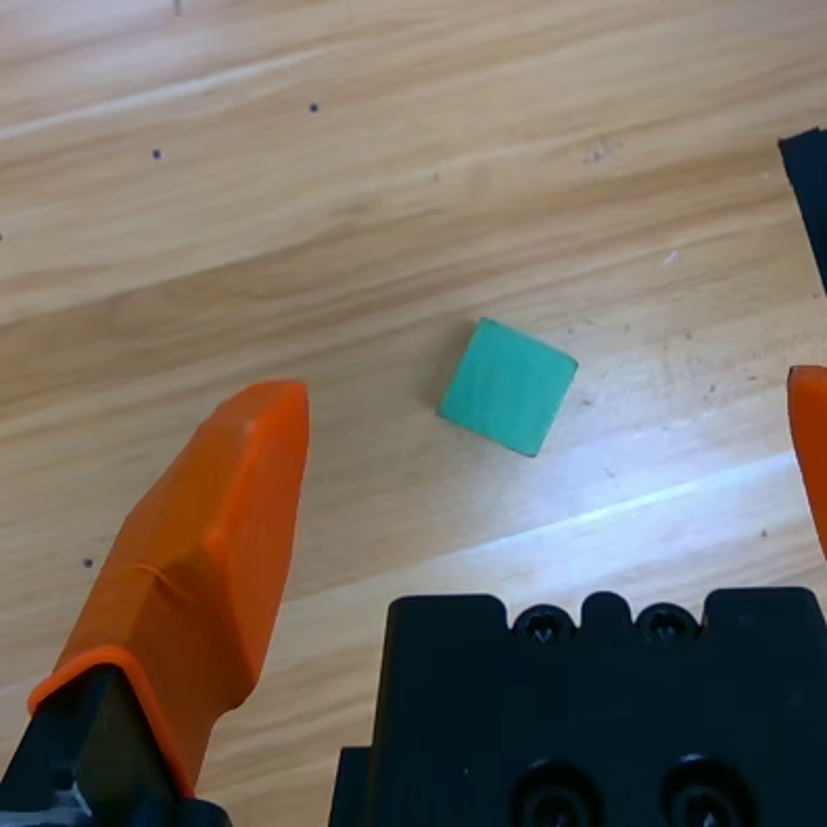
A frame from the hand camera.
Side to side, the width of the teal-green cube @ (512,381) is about 38 mm.
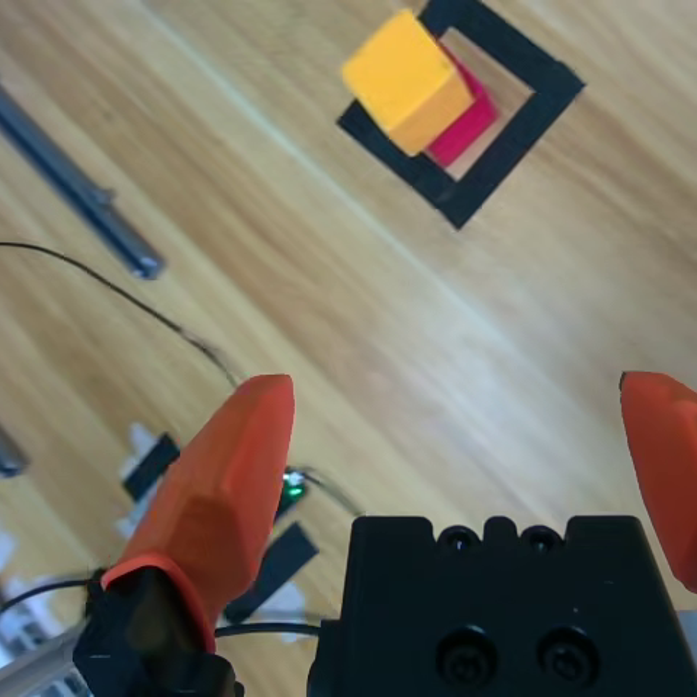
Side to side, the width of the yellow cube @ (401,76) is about 49 mm.
